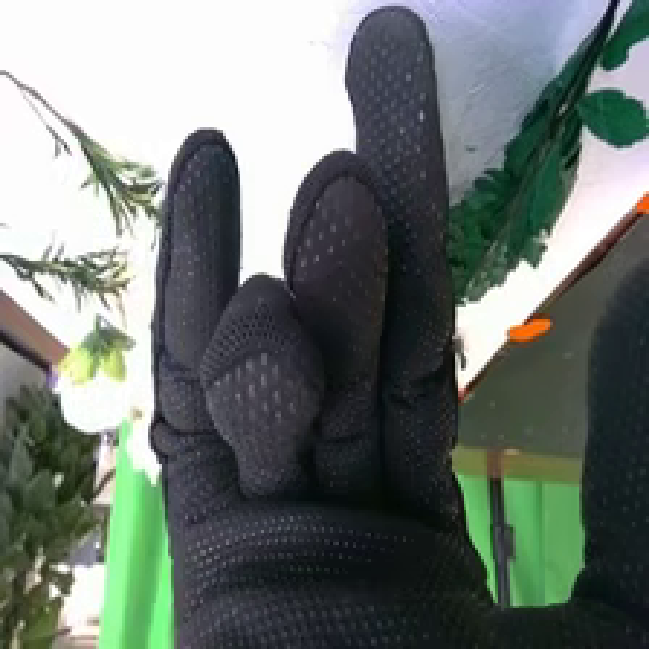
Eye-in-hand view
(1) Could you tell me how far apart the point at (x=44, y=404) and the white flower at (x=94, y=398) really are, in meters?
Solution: 2.886 meters
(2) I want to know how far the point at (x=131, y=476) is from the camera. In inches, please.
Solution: 48.5 inches
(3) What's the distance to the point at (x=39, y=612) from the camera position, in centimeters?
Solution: 224.7 centimeters
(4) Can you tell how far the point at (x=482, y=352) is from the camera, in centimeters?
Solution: 21.2 centimeters
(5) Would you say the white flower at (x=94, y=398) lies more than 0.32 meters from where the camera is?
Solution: no
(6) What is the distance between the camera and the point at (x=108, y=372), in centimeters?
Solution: 19.3 centimeters
